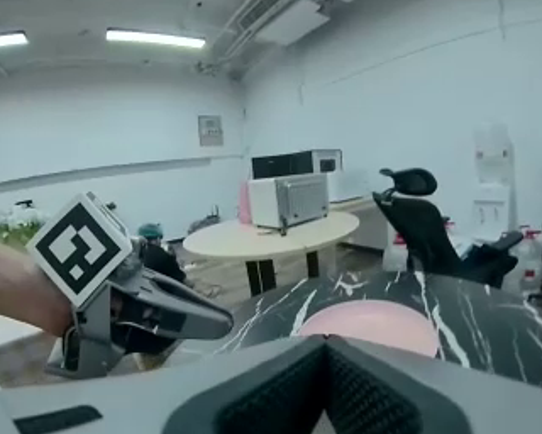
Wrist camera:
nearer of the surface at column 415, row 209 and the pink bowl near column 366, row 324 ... the pink bowl near column 366, row 324
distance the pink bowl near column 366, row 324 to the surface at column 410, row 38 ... 9 ft
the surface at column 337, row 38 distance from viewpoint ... 9 ft
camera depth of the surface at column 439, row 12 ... 5 ft
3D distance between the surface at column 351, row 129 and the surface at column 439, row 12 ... 5 ft
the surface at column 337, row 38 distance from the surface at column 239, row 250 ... 10 ft
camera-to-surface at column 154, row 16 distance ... 9 ft
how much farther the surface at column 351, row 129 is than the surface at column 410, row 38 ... 3 ft
